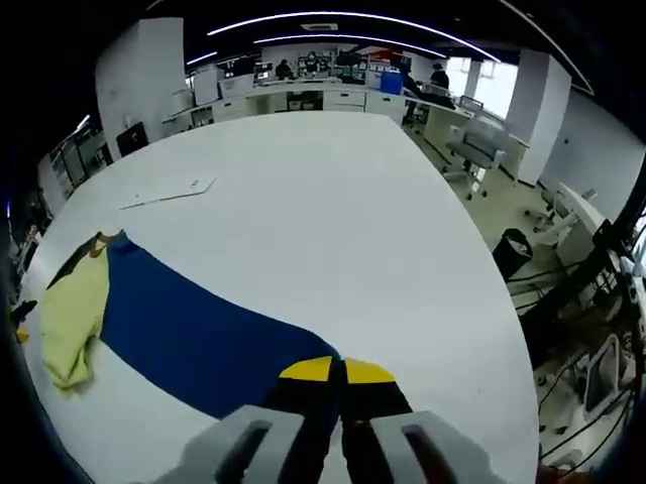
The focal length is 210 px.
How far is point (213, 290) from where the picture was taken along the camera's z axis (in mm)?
185

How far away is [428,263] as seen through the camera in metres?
0.21

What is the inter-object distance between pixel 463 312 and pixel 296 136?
0.46m

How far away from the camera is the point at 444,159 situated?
2124 mm

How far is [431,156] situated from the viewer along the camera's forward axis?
2.13 meters

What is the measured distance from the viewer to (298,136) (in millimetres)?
424

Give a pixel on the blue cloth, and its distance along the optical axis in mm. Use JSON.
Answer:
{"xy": [192, 332], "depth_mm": 154}

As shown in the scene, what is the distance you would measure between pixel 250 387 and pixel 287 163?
333 millimetres

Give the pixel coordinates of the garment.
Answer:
(70, 314)

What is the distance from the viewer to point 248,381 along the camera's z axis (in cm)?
13.4

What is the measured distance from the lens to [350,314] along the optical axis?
17.6cm

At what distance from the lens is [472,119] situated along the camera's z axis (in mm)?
1507

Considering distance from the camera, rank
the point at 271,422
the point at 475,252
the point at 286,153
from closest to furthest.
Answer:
the point at 271,422, the point at 475,252, the point at 286,153

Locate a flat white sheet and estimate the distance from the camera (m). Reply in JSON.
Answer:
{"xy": [167, 190], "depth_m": 0.306}

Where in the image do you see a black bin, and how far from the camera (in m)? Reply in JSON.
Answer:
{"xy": [513, 247], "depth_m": 0.904}

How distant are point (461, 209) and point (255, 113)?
7.821 ft

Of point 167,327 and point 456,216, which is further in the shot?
point 456,216

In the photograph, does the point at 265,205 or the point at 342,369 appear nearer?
the point at 342,369

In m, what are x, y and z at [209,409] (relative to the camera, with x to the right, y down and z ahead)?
(-0.099, 0.121, 0.114)

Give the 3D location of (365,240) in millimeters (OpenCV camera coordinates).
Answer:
(35, -18, 228)

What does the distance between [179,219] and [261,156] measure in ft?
0.64
